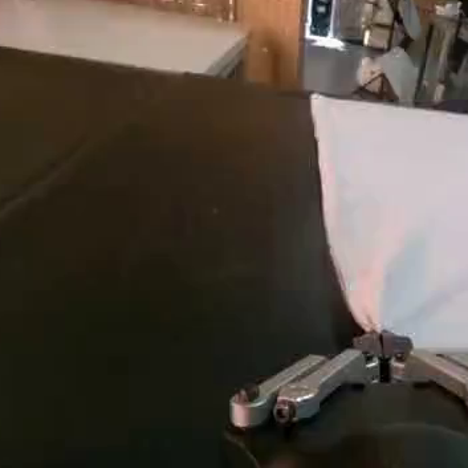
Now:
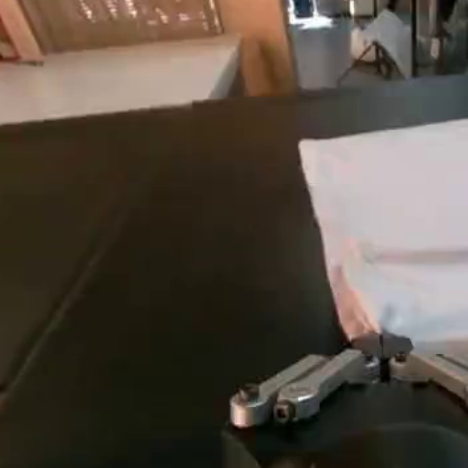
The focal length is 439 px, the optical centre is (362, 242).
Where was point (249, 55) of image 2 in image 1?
[257, 49]
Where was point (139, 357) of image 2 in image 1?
[31, 331]
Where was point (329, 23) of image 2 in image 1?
[341, 46]
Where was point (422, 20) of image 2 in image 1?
[431, 65]
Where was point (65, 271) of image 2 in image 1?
out of view
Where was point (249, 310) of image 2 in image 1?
[187, 304]
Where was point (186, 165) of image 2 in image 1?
[159, 130]
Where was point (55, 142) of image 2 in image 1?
[17, 72]
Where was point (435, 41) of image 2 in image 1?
[440, 87]
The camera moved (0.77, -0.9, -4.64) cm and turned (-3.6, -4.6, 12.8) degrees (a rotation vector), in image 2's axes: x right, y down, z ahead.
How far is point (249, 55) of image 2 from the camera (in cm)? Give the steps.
Match in image 1: (257, 49)
Lens distortion: small
With the camera's turn undone = (257, 49) rotated by (3.6, 4.6, -12.8) degrees = (248, 44)
Parallax in y = 44 − 55 = -11 px
Pixels from centre = 44 − 242 = -198 px
Depth = (focal length × move down − pixels from centre × move ahead) ÷ parallax = (439 × (-0.9) − (-198) × (-4.64)) ÷ (-11) = (-395.1 − 918.72) ÷ (-11) = -1313.82 ÷ (-11) = 119.4 cm
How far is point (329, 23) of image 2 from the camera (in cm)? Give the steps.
Match in image 1: (341, 46)
Lens distortion: small
With the camera's turn undone = (341, 46) rotated by (3.6, 4.6, -12.8) degrees = (329, 19)
Parallax in y = 19 − 23 = -4 px, too small to triangulate
Depth by eye ≈ 570.1 cm
